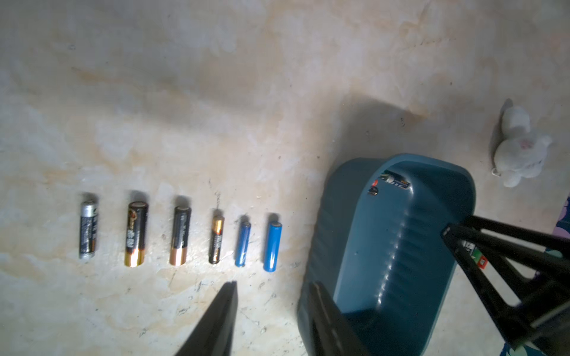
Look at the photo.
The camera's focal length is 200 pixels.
Prompt: Report the distance the black-and-silver battery near <88, 229> lies ahead of the fingertips along the gripper's heading. Use m.
Response: 0.057 m

Prompt: Work out how far the black-and-yellow battery near <218, 219> is from the camera's viewpoint. Use m.
Response: 0.183 m

Prompt: Is the black-and-silver battery near <88, 229> positioned to the left or right of the gripper in this frame?
Response: Left

Prompt: If you want to line up with the black-and-gold battery near <137, 217>, is it a left or a right move?
Response: Left

Prompt: Looking down the gripper's axis, how far ahead of the tips is the black-and-gold battery near <137, 217>? Use m.
Response: 0.065 m

Prompt: Would lining up on the black-and-yellow battery near <218, 219> mean heading right? Yes or no?
Response: No

